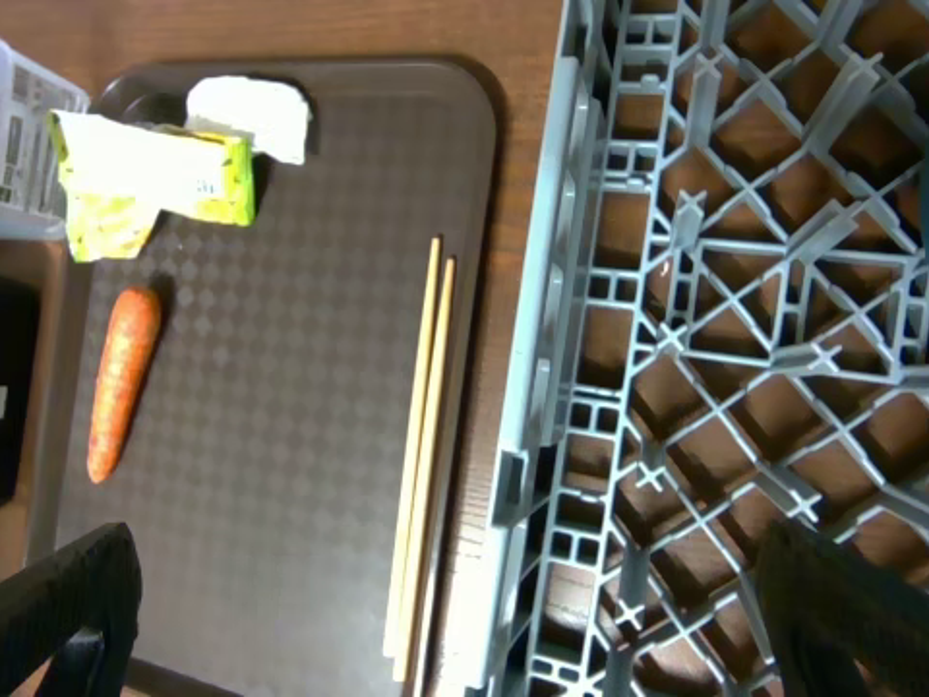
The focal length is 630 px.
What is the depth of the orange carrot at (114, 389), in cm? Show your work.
Real size ~ 13.1 cm
Opposite edges: (89, 474), (145, 289)
Apparent size = sqrt((145 - 89)**2 + (474 - 289)**2) = 193 px
Depth = focal length * real size / apparent size = 630 * 13.1 / 193 = 42.8 cm
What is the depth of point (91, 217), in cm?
40.8
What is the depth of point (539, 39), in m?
0.353
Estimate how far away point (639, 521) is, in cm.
32.3
